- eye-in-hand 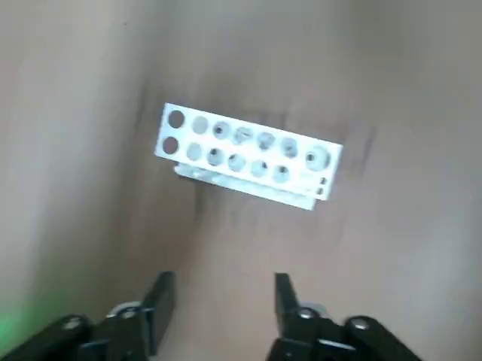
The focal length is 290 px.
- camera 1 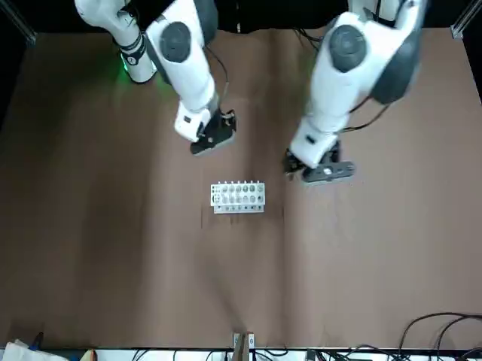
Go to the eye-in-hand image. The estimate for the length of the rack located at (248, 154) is 22.6 centimetres.
